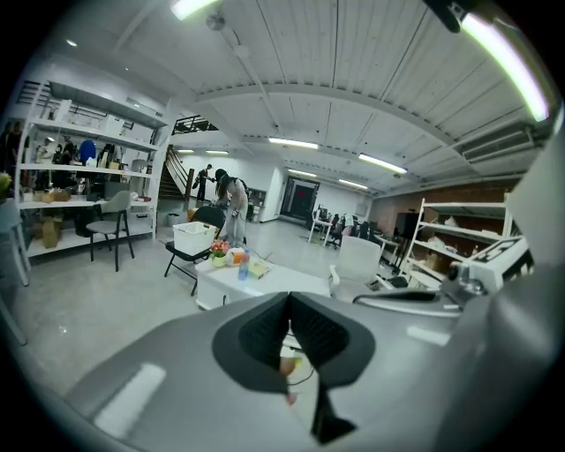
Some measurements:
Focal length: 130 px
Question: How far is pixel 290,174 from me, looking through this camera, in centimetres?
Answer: 525.6 centimetres

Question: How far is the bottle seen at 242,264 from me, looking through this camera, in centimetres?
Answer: 85.6 centimetres

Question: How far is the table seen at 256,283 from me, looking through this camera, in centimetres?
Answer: 87.2 centimetres

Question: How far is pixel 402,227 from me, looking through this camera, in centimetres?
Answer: 313.3 centimetres

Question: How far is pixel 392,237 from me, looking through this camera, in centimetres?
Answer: 363.4 centimetres

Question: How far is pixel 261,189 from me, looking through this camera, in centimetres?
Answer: 481.4 centimetres

